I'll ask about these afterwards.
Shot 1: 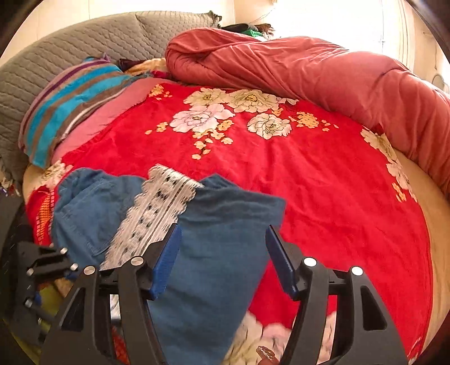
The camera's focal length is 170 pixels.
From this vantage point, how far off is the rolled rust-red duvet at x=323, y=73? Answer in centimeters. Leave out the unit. 37.8
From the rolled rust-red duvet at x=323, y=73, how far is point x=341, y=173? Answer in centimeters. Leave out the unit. 35.4
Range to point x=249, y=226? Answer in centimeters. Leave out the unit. 18.6
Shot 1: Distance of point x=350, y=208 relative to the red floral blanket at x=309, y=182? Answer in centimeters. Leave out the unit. 8.0
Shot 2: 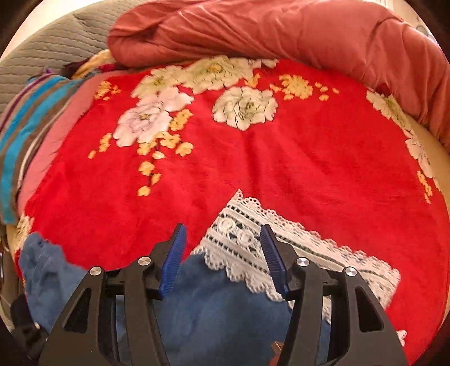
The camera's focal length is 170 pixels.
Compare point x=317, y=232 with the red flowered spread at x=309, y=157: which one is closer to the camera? point x=317, y=232
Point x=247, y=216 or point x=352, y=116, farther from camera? point x=352, y=116
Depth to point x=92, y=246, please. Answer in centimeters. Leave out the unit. 16.0
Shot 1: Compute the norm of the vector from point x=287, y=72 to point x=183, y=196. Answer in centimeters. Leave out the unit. 50.5
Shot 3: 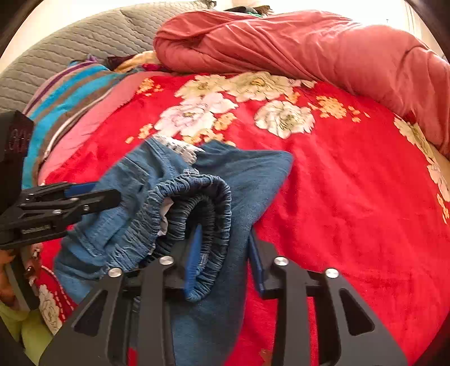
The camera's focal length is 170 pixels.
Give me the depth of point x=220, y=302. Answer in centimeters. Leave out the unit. 10.1
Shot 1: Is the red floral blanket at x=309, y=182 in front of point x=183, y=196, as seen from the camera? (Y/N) N.
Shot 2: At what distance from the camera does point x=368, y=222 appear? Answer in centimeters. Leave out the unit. 13.3
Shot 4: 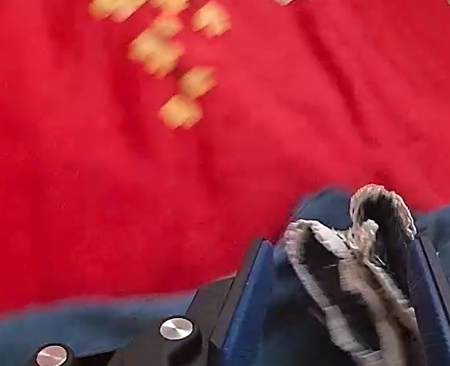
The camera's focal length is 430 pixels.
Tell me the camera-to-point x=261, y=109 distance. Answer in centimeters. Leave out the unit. 22.2
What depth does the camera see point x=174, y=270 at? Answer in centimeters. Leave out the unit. 16.2
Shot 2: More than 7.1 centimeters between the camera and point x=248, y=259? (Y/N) Y.
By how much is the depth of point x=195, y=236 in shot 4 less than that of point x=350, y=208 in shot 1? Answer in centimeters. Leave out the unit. 3.4
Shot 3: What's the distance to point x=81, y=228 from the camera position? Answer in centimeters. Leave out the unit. 11.8
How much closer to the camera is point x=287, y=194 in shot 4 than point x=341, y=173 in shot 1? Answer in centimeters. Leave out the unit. 5.6
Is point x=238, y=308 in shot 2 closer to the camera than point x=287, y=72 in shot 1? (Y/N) Y.
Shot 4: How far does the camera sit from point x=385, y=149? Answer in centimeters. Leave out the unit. 26.1
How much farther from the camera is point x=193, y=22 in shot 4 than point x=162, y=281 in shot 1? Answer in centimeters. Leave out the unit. 15.5
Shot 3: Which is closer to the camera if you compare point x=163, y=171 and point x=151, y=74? point x=163, y=171
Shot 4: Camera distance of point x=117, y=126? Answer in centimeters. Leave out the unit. 17.9
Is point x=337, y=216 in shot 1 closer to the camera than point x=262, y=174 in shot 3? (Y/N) N.
